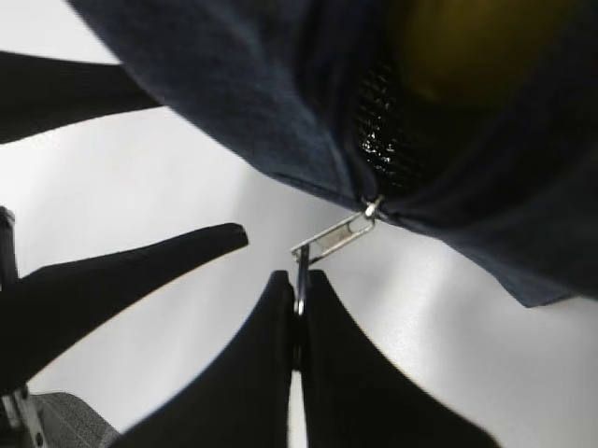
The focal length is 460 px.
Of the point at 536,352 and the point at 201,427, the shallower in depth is the point at 201,427.
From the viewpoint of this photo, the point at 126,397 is 11.0 inches away.
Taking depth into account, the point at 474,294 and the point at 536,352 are 1.3 inches apart.
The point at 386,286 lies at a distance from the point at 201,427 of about 6.8 inches.
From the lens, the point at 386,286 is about 8.7 inches away.
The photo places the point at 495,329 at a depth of 7.8 inches.
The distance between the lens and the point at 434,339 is 8.2 inches.
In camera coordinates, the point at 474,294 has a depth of 8.0 inches.
